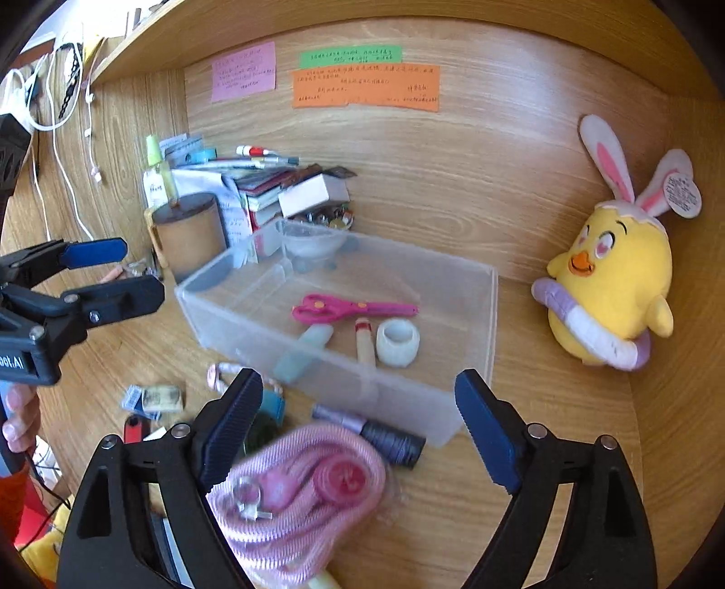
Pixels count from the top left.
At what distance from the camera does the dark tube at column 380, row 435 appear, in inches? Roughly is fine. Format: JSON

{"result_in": 7}

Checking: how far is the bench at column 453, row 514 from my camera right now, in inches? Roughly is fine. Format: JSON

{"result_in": 6}

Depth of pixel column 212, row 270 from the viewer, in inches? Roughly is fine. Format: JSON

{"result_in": 10}

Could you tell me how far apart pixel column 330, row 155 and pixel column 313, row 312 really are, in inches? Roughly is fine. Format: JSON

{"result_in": 9}

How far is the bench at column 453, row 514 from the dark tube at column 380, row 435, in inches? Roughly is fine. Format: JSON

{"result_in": 3}

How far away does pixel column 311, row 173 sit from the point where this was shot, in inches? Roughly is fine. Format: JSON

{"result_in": 13}

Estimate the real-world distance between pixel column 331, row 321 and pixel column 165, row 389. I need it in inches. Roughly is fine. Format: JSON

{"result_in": 7}

